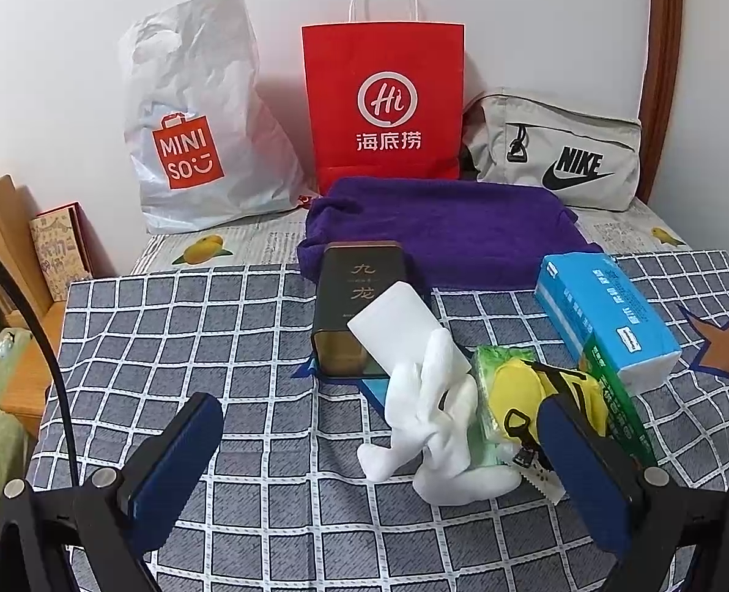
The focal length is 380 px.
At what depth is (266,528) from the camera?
22.0 centimetres

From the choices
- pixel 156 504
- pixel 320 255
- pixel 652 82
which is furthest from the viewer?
pixel 652 82

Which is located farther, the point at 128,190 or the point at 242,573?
the point at 128,190

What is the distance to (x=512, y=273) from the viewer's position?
385 mm

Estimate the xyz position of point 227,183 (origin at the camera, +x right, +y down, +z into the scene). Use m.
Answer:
(-0.184, -0.148, 0.463)

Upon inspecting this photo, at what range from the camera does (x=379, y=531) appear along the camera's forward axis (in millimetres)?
214

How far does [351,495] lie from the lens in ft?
0.77

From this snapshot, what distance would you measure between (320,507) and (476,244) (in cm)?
36.0

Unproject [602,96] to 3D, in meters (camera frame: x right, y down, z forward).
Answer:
(0.500, -0.423, 0.594)

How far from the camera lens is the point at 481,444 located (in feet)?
0.76

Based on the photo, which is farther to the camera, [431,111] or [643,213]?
[643,213]

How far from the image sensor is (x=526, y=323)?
362 millimetres

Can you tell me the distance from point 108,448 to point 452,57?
61.5 cm

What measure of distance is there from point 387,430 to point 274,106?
0.56m

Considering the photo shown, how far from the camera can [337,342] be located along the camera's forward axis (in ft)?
0.96

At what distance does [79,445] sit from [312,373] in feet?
0.77

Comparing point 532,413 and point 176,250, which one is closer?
point 532,413

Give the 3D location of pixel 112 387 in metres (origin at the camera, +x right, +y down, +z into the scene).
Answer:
(-0.249, 0.091, 0.303)

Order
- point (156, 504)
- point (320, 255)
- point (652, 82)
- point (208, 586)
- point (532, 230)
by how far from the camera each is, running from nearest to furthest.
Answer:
point (156, 504) → point (208, 586) → point (320, 255) → point (532, 230) → point (652, 82)

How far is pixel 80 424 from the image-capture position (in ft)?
0.86

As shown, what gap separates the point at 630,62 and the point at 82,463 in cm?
108.5

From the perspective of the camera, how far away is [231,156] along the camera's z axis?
43.8cm

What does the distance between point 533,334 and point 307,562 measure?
289mm
